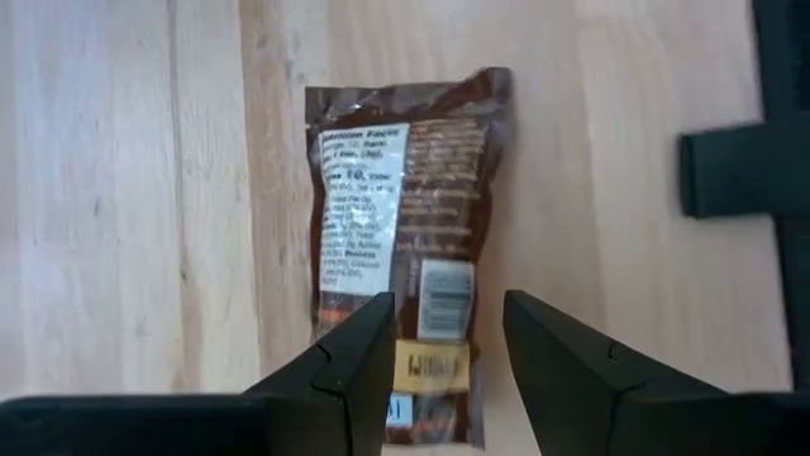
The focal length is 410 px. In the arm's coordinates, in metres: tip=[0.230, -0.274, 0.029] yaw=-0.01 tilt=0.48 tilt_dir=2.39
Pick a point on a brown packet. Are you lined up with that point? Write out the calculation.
Brown packet: pixel (406, 141)
Going straight down, the gripper lands at: (463, 291)
Offset right in the image ≈ -0.022 m
Offset up in the image ≈ 0.050 m
Image right, in the arm's axes = (cos(yaw), sin(yaw)) = (cos(-0.01), sin(-0.01)) = (1.000, -0.010)
Image up, in the arm's axes = (-sin(yaw), cos(yaw)) = (0.010, 1.000)
Move = offset right * image right + offset up * image up = -0.022 * (1.000, -0.010) + 0.050 * (0.010, 1.000) = (-0.021, 0.050) m
New position = tip + move = (0.230, -0.274) + (-0.021, 0.050) = (0.209, -0.224) m
Length of the move = sqrt((-0.021)^2 + 0.050^2) = 0.054 m
Lined up (within 0.02 m)? 0.054 >= 0.02, so no
